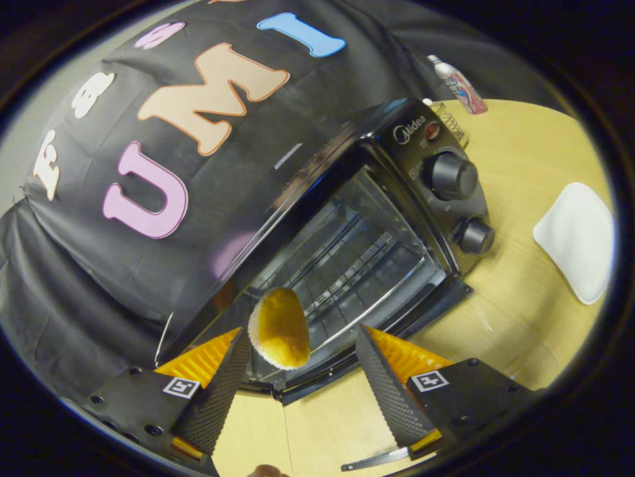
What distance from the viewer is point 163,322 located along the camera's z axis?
2.206 ft

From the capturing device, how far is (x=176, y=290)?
2.129ft

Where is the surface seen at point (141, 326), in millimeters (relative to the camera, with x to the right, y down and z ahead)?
(-674, 383, 560)

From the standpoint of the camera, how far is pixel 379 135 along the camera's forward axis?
0.320 ft

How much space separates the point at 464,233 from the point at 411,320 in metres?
0.11

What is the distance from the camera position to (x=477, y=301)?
16.9 cm

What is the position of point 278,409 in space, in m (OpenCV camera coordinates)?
(-0.054, 0.300, 0.228)

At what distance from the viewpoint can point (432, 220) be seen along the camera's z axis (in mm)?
132

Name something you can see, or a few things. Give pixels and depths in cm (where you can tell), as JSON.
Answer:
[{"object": "wire rack", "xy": [350, 258]}, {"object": "wooden table", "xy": [509, 311]}, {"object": "glass jar", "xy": [450, 122]}, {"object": "bottle", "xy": [460, 83]}, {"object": "white plate", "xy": [575, 242]}, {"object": "black toaster oven", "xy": [403, 142], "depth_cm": 10.2}]

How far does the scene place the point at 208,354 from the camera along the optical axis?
90mm

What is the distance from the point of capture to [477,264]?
194 millimetres

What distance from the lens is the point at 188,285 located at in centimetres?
65.7

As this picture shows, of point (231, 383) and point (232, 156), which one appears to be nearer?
point (231, 383)

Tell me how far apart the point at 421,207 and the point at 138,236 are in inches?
29.81

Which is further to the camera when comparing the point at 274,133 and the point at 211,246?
the point at 211,246

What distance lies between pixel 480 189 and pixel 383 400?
0.18 metres

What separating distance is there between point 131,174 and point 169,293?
0.50 m

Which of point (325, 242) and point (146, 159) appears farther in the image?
point (146, 159)
